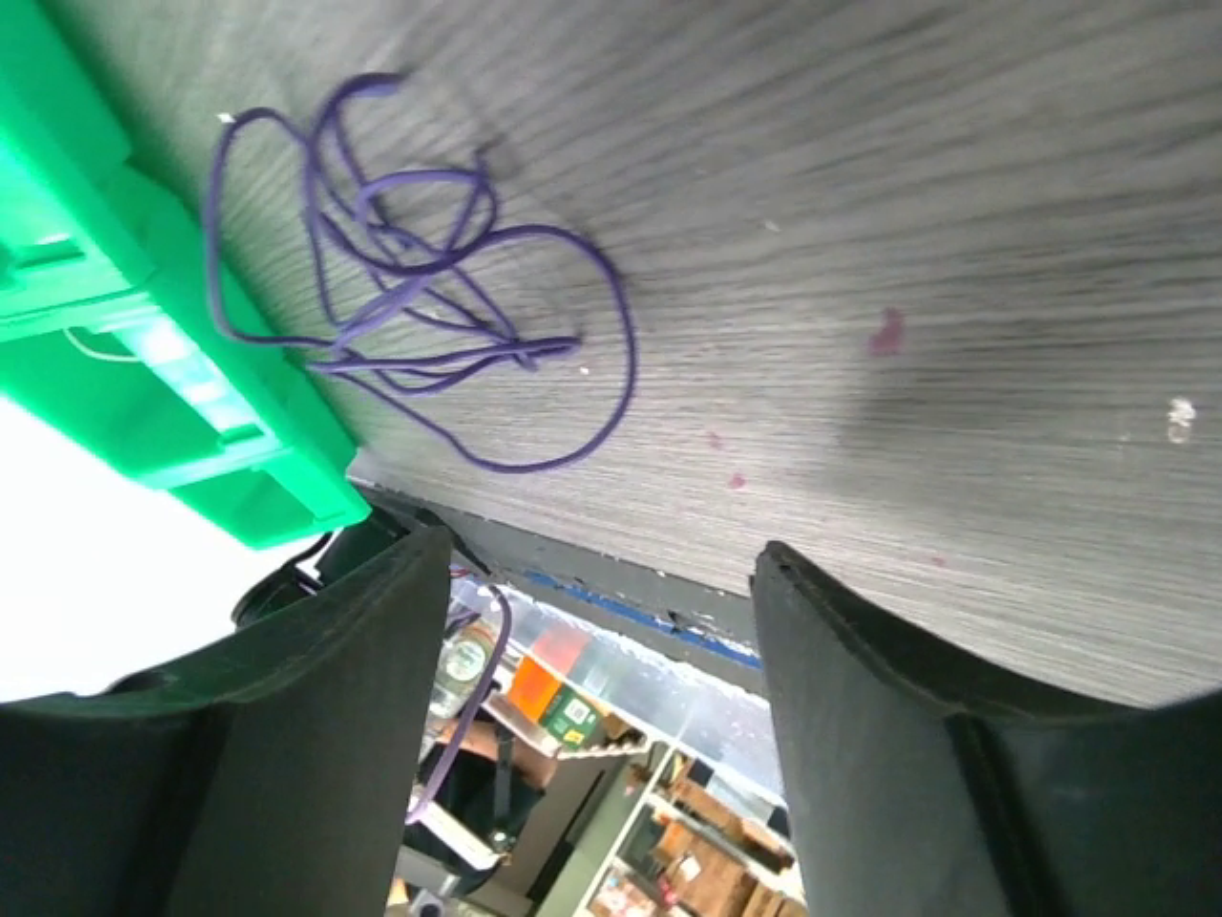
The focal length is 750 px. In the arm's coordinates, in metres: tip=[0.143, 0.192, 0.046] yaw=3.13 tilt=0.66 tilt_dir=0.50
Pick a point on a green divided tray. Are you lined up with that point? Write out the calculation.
Green divided tray: at (111, 228)
Going straight down, the gripper lands at: (689, 423)
Gap right in the image ~ -0.149 m
Gap up in the image ~ -0.005 m (as if seen from straight overhead; perspective puts the point's pixel above the landing spot)
Image right, in the arm's axes = (cos(yaw), sin(yaw)) = (cos(3.13), sin(3.13)) = (-1.000, 0.012)
Image up, in the arm's axes = (-sin(yaw), cos(yaw)) = (-0.012, -1.000)
Move = gap right * image right + gap up * image up = -0.149 * (-1.000, 0.012) + (-0.005) * (-0.012, -1.000) = (0.149, 0.003) m
Goal = tip + move = (0.143, 0.192) + (0.149, 0.003) = (0.292, 0.195) m
Length of the move = sqrt(0.149**2 + 0.003**2) = 0.149 m
Lined up (within 0.02 m)? 0.149 >= 0.02, so no
